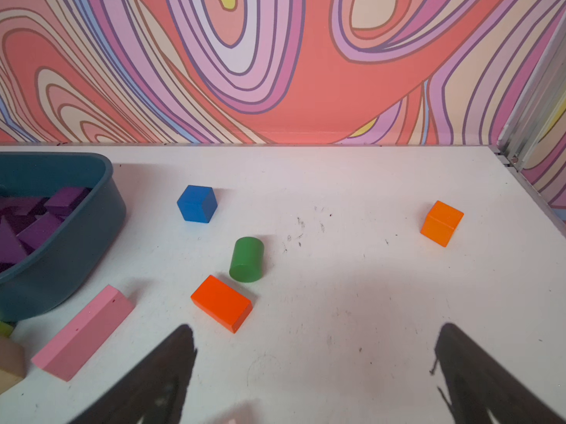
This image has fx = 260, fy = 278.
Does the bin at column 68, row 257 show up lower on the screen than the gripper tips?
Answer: no
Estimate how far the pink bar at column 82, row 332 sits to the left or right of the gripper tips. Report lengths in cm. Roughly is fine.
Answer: left by 18cm
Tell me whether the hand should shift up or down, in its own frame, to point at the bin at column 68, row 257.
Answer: down
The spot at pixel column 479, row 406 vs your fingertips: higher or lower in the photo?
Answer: lower
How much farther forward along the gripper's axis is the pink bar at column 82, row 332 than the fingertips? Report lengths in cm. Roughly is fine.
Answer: approx. 7cm
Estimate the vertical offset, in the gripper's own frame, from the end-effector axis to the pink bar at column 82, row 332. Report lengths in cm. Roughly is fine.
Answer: down by 9cm
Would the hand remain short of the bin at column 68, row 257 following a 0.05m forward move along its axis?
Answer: yes
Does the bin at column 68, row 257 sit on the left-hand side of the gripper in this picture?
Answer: yes
